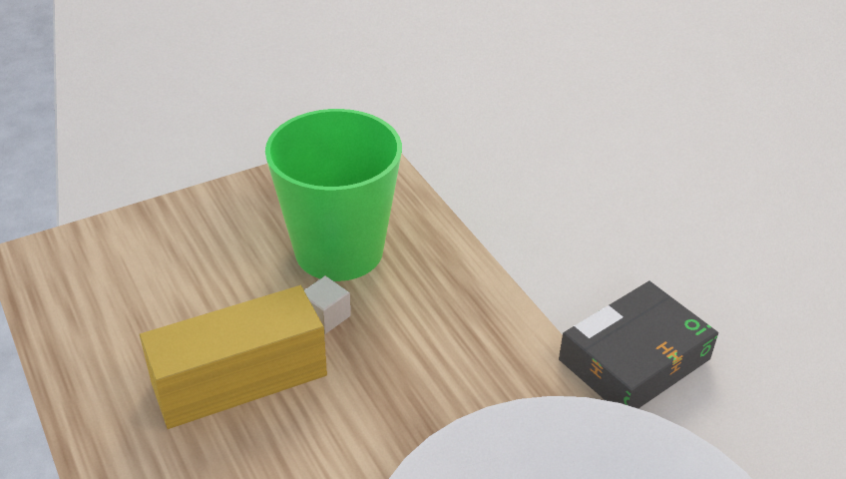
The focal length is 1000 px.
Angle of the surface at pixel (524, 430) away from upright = 67°
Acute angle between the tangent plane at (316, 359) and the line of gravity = 0°
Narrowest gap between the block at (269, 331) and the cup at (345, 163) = 1.6 inches
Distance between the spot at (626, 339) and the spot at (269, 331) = 7.9 inches
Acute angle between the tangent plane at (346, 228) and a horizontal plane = 82°
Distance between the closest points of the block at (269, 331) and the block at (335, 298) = 0.3 inches
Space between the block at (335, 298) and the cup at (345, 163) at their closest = 0.5 inches
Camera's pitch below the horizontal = 42°
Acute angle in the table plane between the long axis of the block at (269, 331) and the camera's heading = 64°
